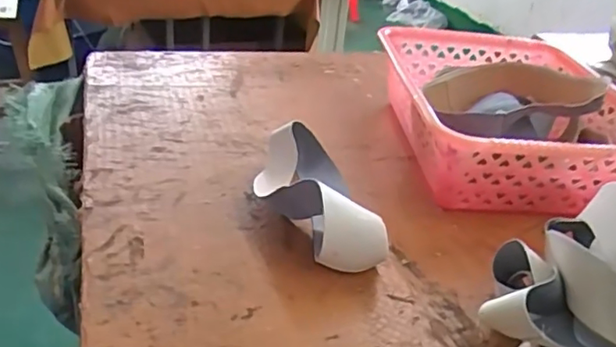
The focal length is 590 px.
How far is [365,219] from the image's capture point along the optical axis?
57.6 cm

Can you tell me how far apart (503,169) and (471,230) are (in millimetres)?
82

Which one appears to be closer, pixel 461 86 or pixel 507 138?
pixel 507 138

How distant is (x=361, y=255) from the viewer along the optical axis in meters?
0.582

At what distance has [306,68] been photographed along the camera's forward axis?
107.8cm

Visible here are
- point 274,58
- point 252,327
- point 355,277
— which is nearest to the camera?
point 252,327

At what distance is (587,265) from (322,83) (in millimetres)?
640

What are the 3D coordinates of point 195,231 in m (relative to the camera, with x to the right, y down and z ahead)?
(-0.122, 0.063, 0.637)

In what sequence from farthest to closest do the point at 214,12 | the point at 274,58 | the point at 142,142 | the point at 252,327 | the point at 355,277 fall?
the point at 214,12 → the point at 274,58 → the point at 142,142 → the point at 355,277 → the point at 252,327

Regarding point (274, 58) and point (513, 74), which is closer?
point (513, 74)

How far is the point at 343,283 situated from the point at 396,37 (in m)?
0.505

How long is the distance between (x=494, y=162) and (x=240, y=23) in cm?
126.6

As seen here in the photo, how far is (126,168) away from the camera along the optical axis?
2.401ft

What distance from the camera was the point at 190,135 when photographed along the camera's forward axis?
2.714ft

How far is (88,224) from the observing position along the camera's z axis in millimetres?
626

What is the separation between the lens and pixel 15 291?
4.620 feet

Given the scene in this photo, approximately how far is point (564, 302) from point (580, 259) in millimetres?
38

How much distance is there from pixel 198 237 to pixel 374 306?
0.201 meters

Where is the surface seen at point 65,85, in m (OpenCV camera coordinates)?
(-0.367, -0.133, 0.909)

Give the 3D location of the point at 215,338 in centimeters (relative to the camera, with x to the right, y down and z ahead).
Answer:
(-8.1, 14.5, 51.0)

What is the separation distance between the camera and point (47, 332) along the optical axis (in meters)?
1.274

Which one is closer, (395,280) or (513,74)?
(395,280)

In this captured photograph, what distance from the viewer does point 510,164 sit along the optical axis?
0.668 metres
